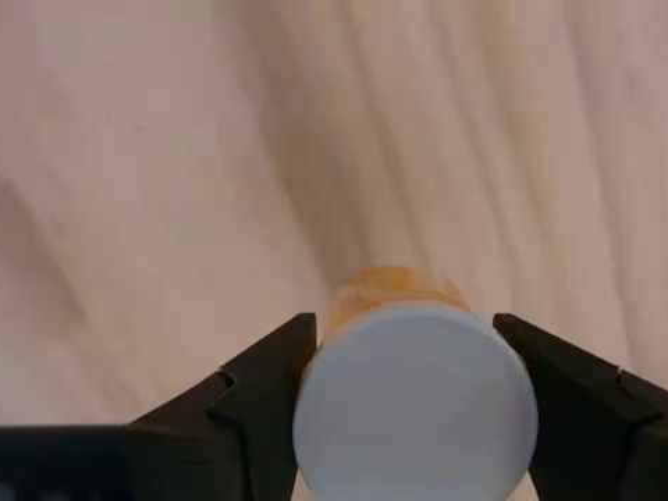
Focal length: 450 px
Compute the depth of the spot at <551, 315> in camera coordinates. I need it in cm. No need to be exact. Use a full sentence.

Looking through the camera, the spot at <551, 315> is about 23 cm away.

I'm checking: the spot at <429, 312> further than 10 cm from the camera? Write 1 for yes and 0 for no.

0

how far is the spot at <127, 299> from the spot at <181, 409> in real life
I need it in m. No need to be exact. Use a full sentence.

In the real scene, the spot at <181, 409> and the spot at <127, 299> are separated by 0.18 m, point to point.

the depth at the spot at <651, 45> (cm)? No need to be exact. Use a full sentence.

Along the camera's viewing axis, the spot at <651, 45> is 20 cm out.

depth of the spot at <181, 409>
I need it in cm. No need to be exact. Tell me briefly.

The depth of the spot at <181, 409> is 6 cm.

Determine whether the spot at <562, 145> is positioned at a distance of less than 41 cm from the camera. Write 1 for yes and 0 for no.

1

